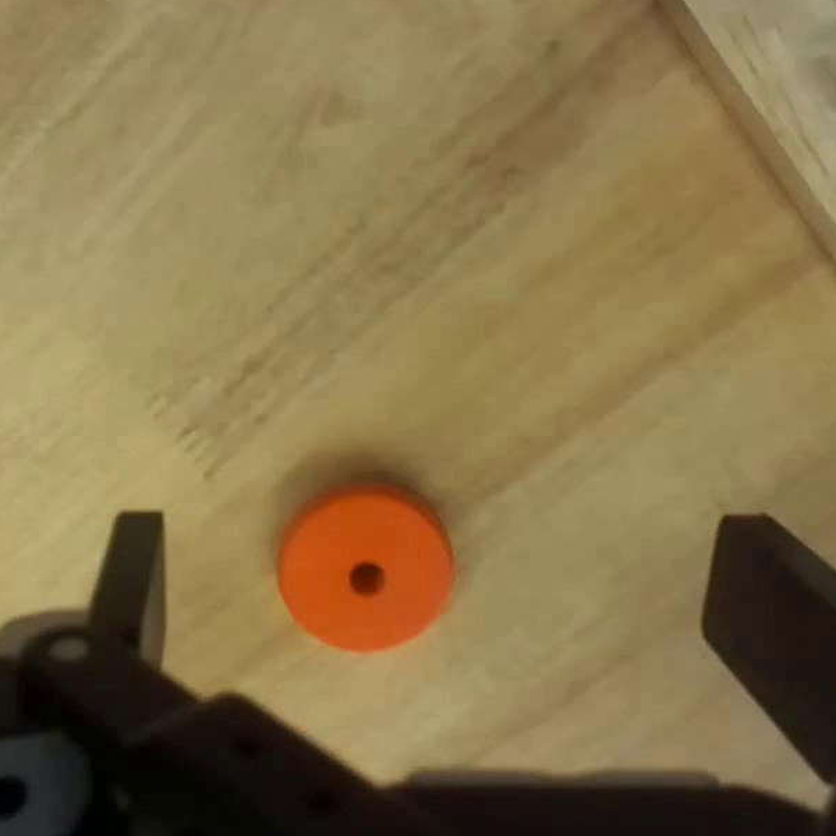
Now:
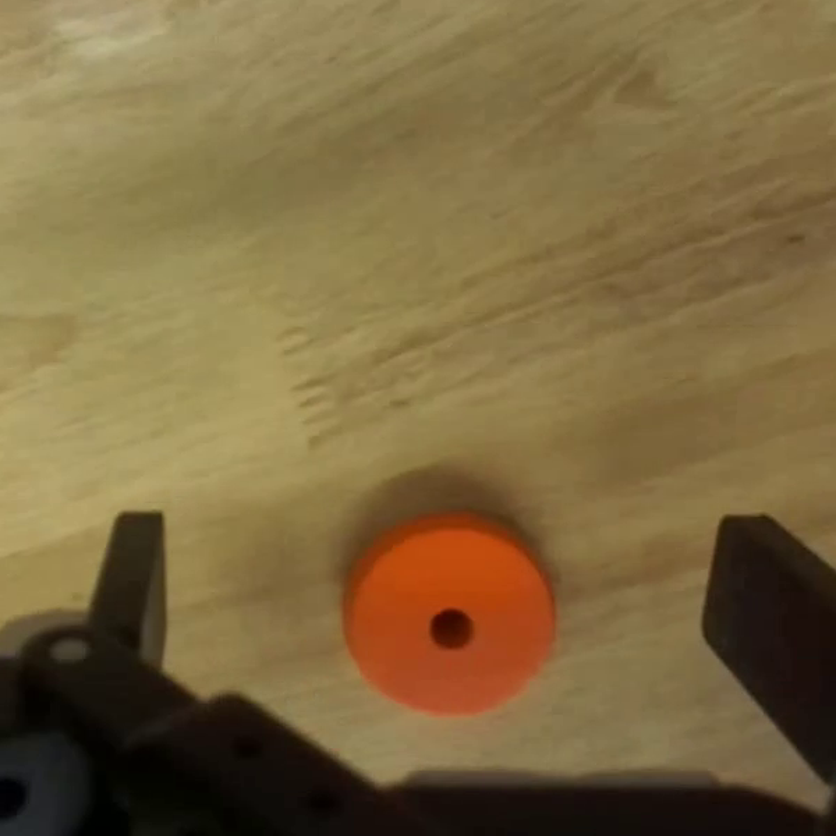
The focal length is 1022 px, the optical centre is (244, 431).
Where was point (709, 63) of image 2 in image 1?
[380, 67]
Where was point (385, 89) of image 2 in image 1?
[144, 191]
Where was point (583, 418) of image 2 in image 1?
[409, 375]
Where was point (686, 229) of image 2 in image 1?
[421, 198]
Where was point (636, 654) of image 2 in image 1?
[538, 542]
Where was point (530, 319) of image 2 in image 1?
[332, 316]
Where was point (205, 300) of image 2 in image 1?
[81, 402]
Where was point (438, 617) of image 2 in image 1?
[354, 571]
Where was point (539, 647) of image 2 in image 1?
[445, 568]
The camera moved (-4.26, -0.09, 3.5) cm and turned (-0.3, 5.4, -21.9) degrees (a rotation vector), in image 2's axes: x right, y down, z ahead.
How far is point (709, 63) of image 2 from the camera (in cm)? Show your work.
Same point in image 1: (380, 67)
Lens distortion: small
Corrected for the turn = (380, 67) rotated by (0.3, -5.4, 21.9) degrees = (410, 124)
Shift in x = 410 - 709 = -299 px
Pixels from centre = 410 - 244 = 166 px
Depth = (focal length * move right - pixels from centre * move ahead) / shift = (1022 * (-4.26) - 166 * 3.5) / (-299) = (-4353.72 - 581) / (-299) = -4934.72 / (-299) = 16.5 cm
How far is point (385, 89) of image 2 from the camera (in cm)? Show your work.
Same point in image 1: (144, 191)
Lens distortion: small
Corrected for the turn = (144, 191) rotated by (0.3, -5.4, 21.9) degrees = (147, 145)
Shift in x = 147 - 385 = -238 px
Pixels from centre = 147 - 244 = -97 px
Depth = (focal length * move right - pixels from centre * move ahead) / shift = (1022 * (-4.26) - (-97) * 3.5) / (-238) = (-4353.72 - (-339.5)) / (-238) = -4014.22 / (-238) = 16.9 cm
